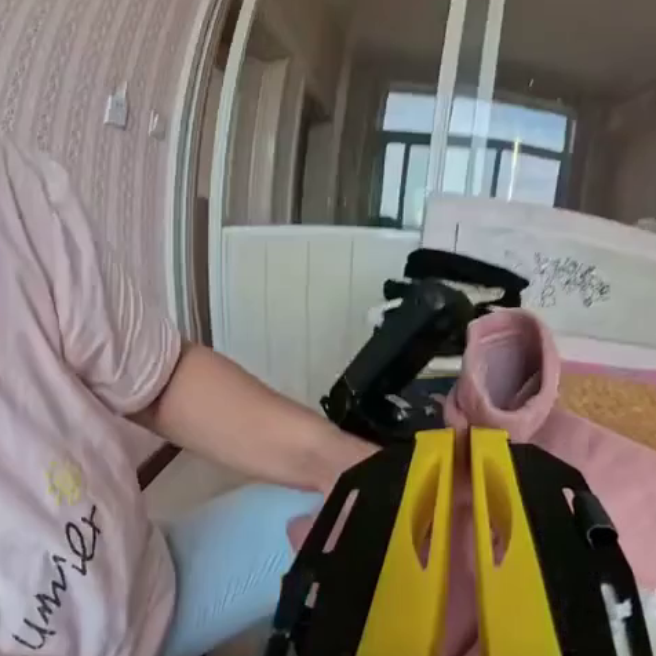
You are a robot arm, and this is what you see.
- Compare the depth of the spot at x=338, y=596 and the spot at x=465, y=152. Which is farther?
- the spot at x=465, y=152
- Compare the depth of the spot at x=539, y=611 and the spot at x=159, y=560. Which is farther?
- the spot at x=159, y=560
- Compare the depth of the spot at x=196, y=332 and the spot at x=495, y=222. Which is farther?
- the spot at x=196, y=332
